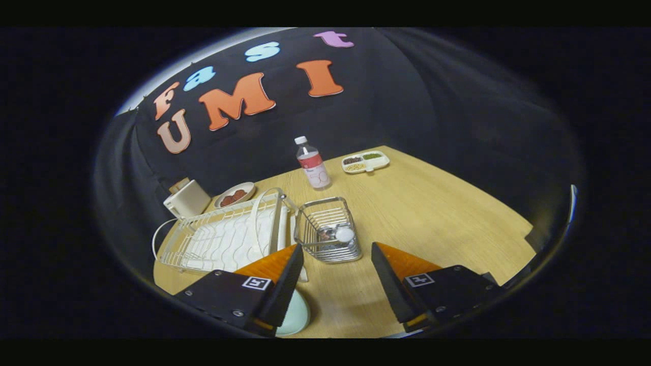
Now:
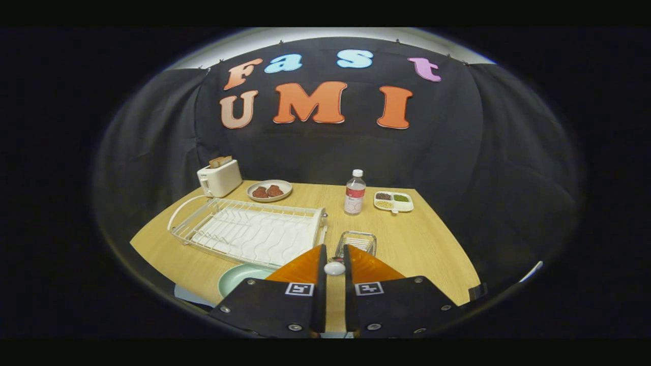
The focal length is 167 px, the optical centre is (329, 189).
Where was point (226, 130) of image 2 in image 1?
[176, 157]
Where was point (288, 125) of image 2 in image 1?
[226, 128]
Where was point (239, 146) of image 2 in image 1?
[195, 166]
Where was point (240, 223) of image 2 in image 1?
[213, 238]
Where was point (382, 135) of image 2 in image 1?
[321, 105]
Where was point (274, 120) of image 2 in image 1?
[211, 128]
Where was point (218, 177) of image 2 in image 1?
[182, 200]
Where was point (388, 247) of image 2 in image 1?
[380, 210]
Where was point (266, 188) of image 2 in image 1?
[232, 195]
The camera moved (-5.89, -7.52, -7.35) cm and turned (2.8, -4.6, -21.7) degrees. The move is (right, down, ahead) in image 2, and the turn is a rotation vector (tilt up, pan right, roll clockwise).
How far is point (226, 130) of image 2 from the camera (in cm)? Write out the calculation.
Match in image 1: (176, 157)
Lens distortion: too large to triangulate
Depth ≈ 74.0 cm
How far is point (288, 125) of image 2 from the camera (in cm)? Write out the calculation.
Match in image 1: (226, 128)
Lens distortion: too large to triangulate
Depth ≈ 69.0 cm
